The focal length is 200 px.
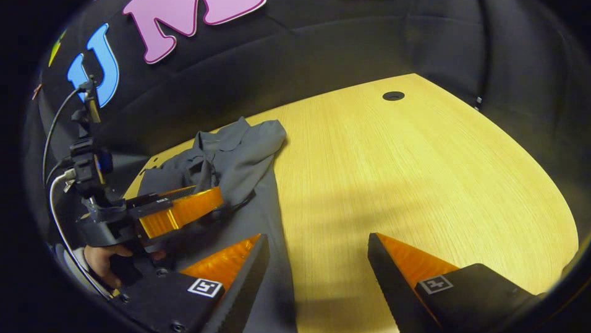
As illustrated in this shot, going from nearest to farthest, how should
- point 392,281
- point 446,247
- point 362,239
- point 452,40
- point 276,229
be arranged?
point 392,281, point 446,247, point 362,239, point 276,229, point 452,40

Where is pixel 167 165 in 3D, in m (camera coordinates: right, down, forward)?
(-0.426, 0.004, 0.563)

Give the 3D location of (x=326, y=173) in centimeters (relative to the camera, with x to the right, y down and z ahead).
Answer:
(5.0, 1.3, 31.7)

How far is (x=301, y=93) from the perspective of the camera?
55.3cm

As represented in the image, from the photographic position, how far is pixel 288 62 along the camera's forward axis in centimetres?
45.2

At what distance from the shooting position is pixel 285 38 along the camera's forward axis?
1.271 feet

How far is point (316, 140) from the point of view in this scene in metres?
0.401

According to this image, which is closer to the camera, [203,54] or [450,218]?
[450,218]

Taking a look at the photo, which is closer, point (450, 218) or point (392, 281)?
point (392, 281)

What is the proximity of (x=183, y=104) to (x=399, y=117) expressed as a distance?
1.973 feet

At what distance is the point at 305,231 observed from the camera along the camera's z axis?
244 mm

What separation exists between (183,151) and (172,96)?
207 mm

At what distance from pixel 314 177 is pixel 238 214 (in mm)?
140

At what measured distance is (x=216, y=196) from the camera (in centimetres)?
24.4

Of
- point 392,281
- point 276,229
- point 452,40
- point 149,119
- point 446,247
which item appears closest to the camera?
point 392,281

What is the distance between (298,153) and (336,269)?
256 millimetres

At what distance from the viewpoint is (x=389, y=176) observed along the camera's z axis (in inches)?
10.15

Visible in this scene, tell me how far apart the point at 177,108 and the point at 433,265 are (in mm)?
701

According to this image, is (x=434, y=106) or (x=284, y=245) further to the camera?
(x=434, y=106)

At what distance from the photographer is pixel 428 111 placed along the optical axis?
33.0cm

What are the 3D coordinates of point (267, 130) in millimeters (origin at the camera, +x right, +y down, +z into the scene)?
(-60, -86, 418)

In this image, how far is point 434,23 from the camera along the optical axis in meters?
0.302

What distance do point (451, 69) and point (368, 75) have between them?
0.276 meters
